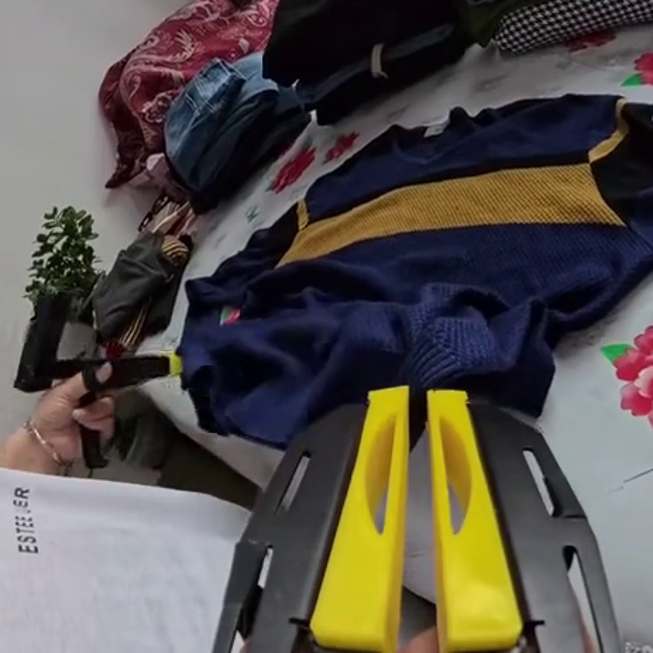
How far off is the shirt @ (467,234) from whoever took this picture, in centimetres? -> 34.3
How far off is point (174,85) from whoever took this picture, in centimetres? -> 130.2
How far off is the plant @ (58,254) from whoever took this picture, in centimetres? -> 118.3
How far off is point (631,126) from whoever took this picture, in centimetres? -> 26.0
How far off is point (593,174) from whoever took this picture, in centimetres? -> 27.4
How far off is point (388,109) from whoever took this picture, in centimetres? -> 63.9
